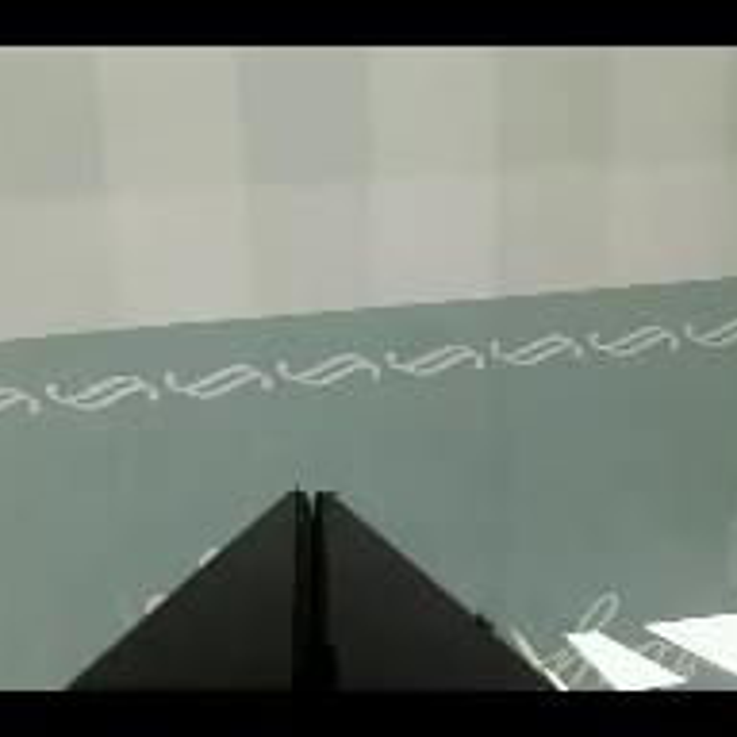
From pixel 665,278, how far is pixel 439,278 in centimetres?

8.0 cm

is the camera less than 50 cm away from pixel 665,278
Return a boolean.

true

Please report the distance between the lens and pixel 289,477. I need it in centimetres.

29.6 cm

